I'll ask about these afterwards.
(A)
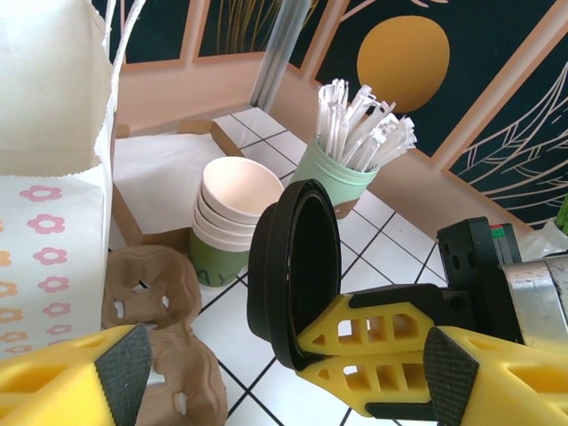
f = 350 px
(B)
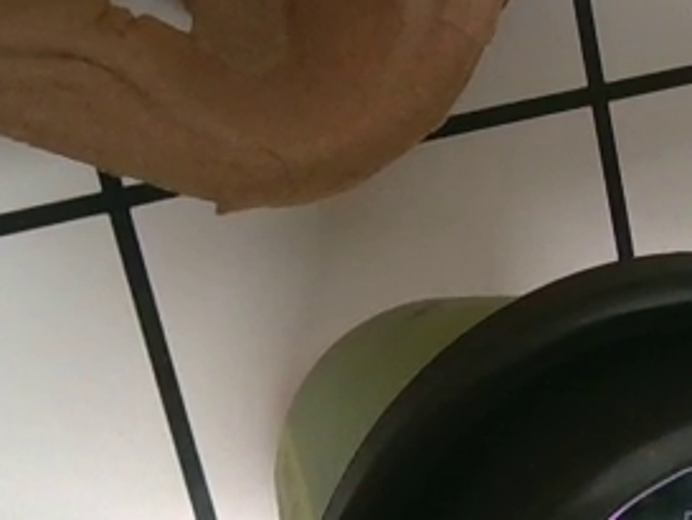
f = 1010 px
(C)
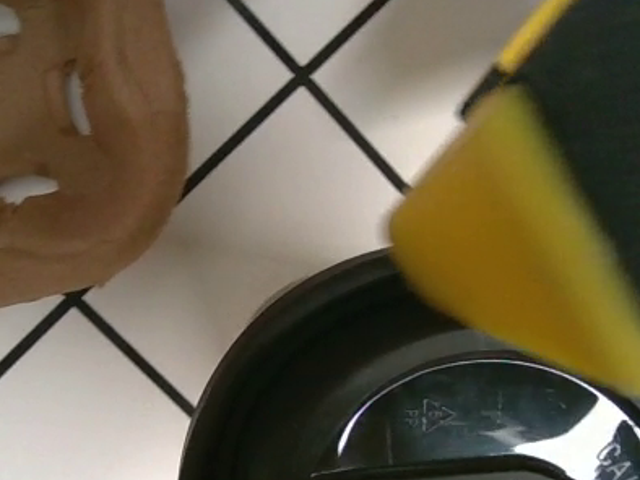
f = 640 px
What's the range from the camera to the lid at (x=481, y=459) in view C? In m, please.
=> approx. 0.096 m
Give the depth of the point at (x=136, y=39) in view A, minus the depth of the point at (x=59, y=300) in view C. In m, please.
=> 0.315 m
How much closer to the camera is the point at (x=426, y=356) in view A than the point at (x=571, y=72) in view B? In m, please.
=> 0.114 m
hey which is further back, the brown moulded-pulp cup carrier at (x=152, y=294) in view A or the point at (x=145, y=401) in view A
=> the brown moulded-pulp cup carrier at (x=152, y=294) in view A
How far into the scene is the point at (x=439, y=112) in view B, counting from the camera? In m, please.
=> approx. 0.158 m
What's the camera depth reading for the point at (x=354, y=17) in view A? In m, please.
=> approx. 0.692 m
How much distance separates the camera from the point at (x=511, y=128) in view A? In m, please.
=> approx. 0.618 m
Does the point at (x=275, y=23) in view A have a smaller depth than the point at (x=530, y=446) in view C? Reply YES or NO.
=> NO
